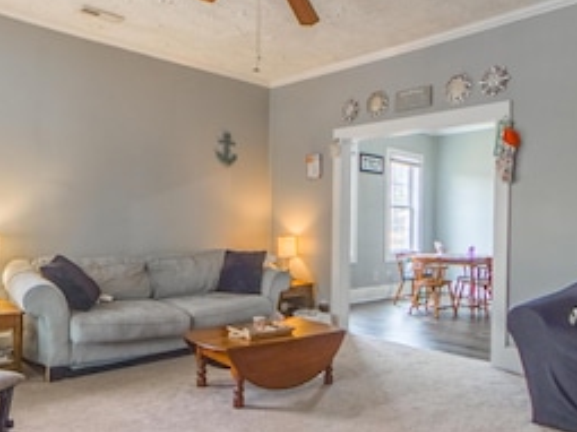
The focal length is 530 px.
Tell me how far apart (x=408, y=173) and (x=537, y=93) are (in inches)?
163

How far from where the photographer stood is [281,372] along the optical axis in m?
3.10

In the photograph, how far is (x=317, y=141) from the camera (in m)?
5.50

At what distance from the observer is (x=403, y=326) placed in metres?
5.62

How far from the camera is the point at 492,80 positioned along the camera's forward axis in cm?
419

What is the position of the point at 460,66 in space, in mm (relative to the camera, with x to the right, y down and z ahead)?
(1373, -1196, 4396)

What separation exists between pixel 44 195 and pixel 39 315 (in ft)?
4.16

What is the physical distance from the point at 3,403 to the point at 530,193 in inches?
145

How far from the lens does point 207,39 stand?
4.58 metres

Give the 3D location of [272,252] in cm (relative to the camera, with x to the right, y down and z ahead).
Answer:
(-21, 42, 590)

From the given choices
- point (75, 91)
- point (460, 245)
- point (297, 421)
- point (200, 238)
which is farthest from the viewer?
point (460, 245)

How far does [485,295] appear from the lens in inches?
275

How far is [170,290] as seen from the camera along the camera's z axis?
180 inches

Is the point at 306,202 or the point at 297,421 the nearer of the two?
the point at 297,421

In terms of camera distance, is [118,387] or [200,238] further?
[200,238]

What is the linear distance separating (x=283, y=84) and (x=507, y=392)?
3.86 metres

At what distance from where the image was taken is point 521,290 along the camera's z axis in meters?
3.99

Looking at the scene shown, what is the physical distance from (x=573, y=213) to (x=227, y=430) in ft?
9.16

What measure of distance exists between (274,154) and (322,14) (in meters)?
2.12

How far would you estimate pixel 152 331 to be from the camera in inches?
147

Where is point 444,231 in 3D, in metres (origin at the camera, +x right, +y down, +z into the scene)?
(2.38, 0.27, 8.26)

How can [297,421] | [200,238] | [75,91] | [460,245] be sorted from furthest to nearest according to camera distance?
[460,245] → [200,238] → [75,91] → [297,421]

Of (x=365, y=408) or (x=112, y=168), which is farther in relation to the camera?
(x=112, y=168)
